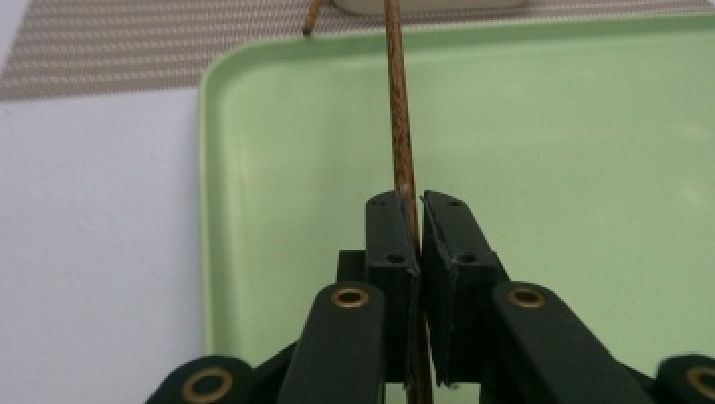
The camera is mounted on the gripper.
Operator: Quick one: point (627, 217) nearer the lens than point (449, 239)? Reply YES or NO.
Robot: NO
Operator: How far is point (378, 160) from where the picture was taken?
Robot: about 0.192 m
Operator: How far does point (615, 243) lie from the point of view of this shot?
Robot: about 0.172 m
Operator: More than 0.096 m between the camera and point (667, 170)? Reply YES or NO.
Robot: YES
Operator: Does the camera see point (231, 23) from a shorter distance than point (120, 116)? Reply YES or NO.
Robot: NO
